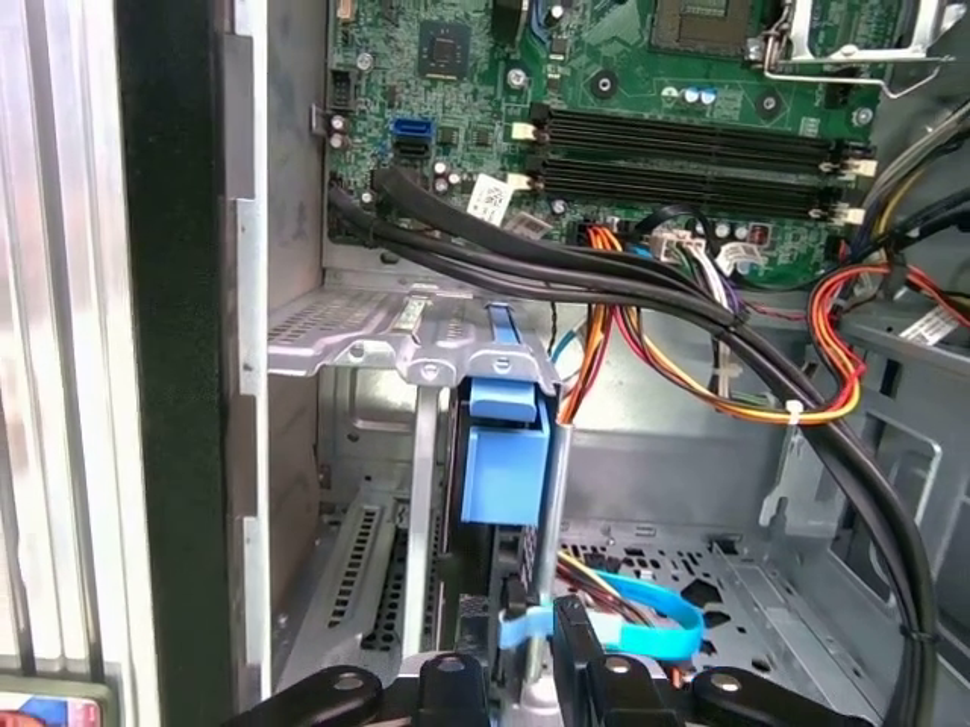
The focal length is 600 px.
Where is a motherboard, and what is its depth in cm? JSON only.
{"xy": [617, 109], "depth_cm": 26.6}
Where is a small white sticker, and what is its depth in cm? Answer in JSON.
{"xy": [490, 200], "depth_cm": 26.7}
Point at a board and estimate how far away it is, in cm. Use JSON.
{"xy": [452, 82], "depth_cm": 26.2}
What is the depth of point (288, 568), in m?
0.24
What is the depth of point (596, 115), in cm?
26.2
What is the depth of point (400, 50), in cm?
25.8
